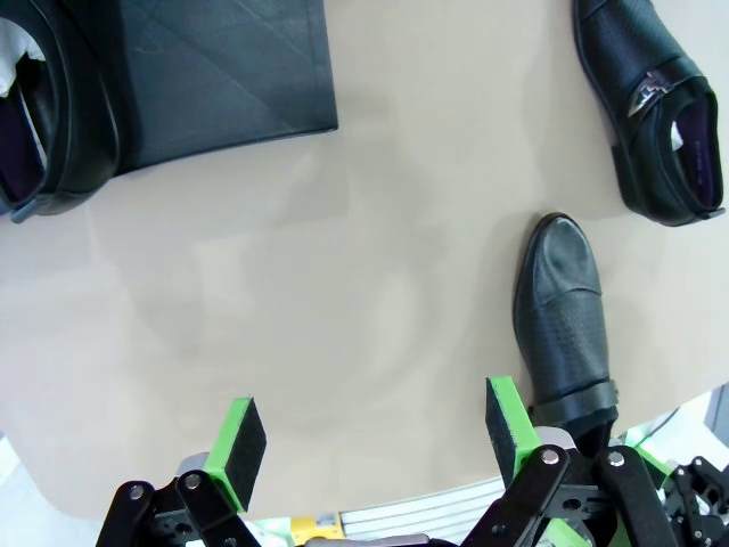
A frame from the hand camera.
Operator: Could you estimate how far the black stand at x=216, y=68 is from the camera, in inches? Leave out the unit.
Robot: 9
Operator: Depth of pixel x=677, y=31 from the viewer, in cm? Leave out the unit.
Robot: 30
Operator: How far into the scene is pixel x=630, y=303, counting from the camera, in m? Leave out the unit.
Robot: 0.38
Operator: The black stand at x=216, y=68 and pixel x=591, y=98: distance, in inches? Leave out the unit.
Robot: 12
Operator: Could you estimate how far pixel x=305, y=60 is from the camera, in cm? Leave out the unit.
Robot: 22
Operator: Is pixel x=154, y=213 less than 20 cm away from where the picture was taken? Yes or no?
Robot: no
